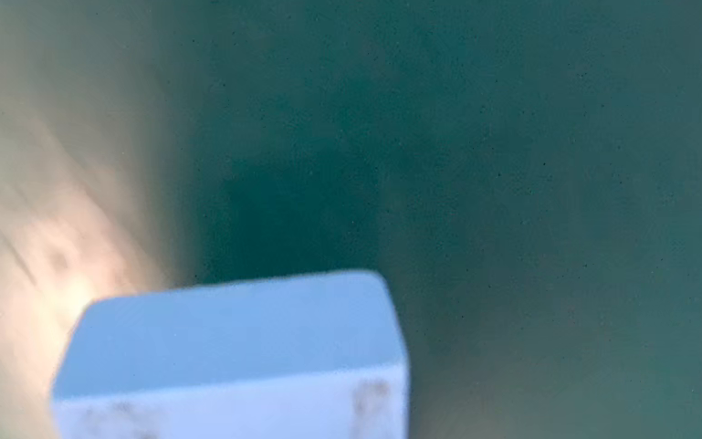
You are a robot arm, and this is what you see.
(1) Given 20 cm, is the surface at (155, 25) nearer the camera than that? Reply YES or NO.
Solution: YES
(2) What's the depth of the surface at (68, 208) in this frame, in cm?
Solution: The camera is 7.2 cm from the surface at (68, 208).
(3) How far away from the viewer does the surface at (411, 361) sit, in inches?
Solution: 3.4 in or so.
